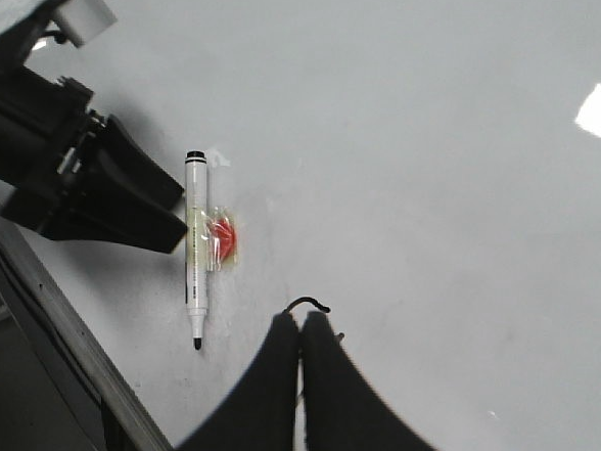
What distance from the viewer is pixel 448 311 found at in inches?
11.79

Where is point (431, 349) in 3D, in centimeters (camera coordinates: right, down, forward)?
(7.8, 7.3, 29.9)

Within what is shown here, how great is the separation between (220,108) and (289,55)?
6.8cm

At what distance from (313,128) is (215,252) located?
0.372ft

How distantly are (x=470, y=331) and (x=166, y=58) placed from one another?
12.56 inches

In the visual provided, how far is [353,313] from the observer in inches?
12.66

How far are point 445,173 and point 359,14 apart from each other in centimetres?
13.5

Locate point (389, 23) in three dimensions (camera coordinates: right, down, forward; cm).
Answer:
(6.2, -14.1, 34.6)

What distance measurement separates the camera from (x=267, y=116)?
37.2cm

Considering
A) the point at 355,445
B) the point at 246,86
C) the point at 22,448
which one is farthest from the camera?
the point at 22,448

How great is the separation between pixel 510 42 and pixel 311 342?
0.29 metres

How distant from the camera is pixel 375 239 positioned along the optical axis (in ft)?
1.06

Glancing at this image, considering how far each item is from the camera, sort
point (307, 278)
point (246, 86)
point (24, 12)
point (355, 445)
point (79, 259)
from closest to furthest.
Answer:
point (355, 445) → point (307, 278) → point (246, 86) → point (79, 259) → point (24, 12)

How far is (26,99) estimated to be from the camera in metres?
0.27

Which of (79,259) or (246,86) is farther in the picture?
(79,259)

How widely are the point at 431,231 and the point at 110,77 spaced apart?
311mm

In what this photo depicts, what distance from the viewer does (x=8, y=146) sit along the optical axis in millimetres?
262

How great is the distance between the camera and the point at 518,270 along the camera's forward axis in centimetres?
28.9

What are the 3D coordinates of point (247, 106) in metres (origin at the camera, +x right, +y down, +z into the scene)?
(-0.040, -0.090, 0.380)

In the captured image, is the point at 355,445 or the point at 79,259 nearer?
the point at 355,445

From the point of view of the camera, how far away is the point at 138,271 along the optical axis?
391 mm

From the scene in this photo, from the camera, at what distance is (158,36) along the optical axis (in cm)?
42.8

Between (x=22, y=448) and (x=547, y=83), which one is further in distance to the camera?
(x=22, y=448)
